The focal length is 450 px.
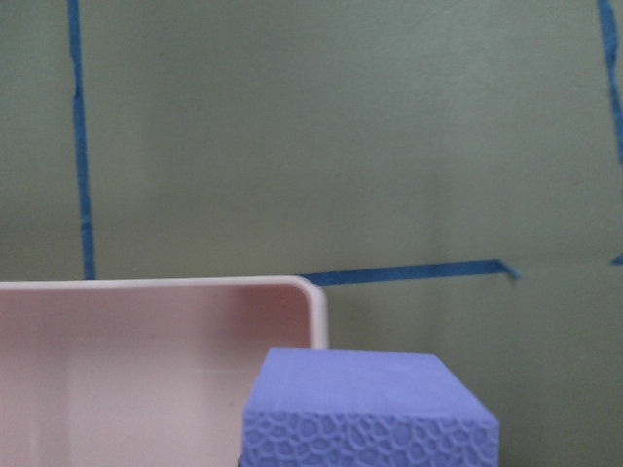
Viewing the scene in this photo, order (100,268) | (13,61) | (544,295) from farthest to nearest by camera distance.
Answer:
1. (13,61)
2. (100,268)
3. (544,295)

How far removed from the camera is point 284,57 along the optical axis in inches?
13.28

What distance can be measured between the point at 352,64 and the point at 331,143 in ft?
0.197

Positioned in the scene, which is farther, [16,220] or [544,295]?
[16,220]

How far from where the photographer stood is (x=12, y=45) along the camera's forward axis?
37.2 centimetres

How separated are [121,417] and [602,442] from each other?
331 millimetres

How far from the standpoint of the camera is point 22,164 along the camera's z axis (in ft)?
1.191

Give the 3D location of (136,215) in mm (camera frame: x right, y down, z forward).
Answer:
(-135, -13, 345)

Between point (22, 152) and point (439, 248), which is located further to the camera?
point (22, 152)

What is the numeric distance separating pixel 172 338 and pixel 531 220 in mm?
267

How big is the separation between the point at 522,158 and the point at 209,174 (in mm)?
223

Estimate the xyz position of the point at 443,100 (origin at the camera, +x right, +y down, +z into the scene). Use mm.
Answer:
(92, -93, 318)

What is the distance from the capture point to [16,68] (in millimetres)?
370

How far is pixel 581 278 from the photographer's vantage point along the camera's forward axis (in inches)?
11.67

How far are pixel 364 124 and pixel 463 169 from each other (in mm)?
77

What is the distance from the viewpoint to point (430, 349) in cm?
30.7

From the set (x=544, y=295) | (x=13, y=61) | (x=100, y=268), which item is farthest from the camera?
(x=13, y=61)

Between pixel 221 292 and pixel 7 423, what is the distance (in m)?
0.200

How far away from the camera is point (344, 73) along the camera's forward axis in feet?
1.081

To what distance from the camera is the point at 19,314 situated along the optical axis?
35.1 cm

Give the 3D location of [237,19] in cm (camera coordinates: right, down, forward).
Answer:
(-5.8, -16.3, 34.5)

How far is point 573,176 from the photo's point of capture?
0.990 feet
